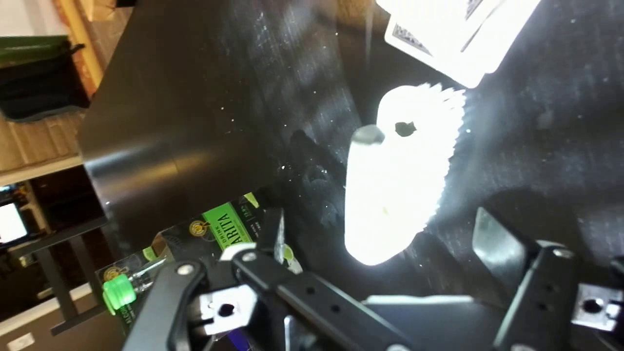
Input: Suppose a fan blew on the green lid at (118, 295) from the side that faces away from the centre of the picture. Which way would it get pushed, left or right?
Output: Right.
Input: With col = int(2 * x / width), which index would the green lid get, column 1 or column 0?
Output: Column 0.
